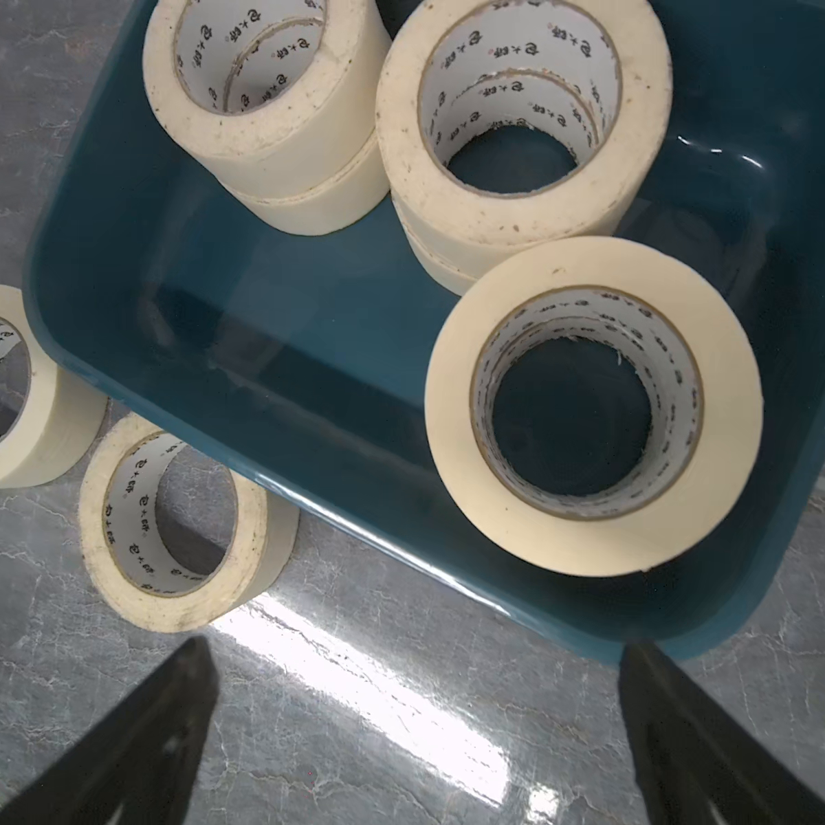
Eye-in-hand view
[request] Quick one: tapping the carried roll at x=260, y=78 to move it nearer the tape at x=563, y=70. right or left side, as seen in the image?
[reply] left
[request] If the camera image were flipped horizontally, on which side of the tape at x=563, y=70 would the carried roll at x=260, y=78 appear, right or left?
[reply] right
